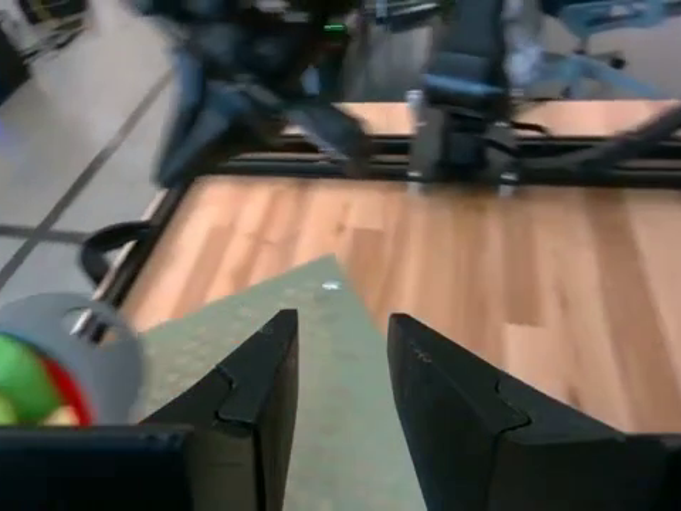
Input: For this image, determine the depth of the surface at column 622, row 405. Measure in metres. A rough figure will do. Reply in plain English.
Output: The z-distance from the camera to the surface at column 622, row 405 is 0.39 m.
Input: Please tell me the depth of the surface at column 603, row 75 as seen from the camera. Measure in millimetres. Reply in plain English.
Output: Looking through the camera, the surface at column 603, row 75 is about 1959 mm away.
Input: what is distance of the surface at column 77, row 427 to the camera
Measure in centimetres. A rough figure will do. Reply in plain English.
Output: The distance from the camera to the surface at column 77, row 427 is 3 cm.
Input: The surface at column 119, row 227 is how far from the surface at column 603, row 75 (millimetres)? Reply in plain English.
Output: The distance separating the surface at column 603, row 75 and the surface at column 119, row 227 is roughly 2070 mm.
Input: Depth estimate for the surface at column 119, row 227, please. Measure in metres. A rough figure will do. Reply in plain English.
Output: The estimated depth of the surface at column 119, row 227 from the camera is 0.54 m.
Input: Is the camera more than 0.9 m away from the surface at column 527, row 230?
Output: No
